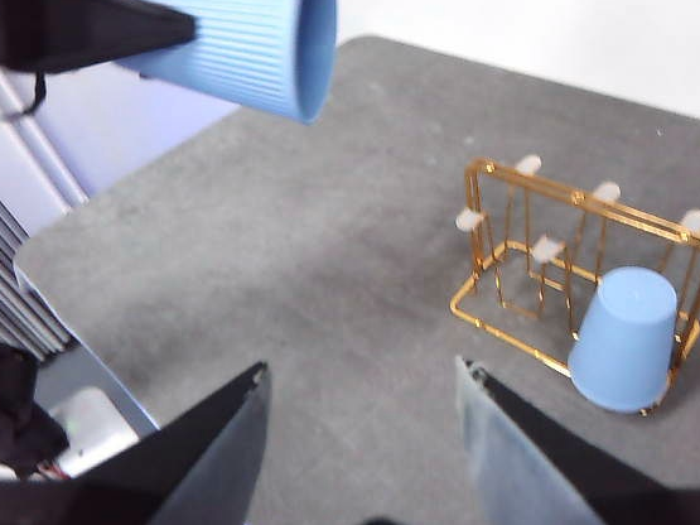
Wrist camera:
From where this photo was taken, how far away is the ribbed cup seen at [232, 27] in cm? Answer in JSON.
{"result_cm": 25.8}

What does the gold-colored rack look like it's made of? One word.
Metal

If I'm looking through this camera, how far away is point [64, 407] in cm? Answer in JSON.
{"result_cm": 65.1}

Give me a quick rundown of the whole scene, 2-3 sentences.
A gray tabletop has a gold wire rack with pale tips on the right, and a smooth light blue cup is upside down at the rack. At the upper left, a dark gripper holds a ribbed light blue cup in the air. The camera's own two gripper fingers show at the bottom edge.

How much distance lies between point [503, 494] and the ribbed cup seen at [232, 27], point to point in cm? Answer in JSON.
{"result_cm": 22.9}

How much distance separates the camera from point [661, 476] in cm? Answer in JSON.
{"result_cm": 47.7}

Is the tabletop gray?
Yes, it's gray.

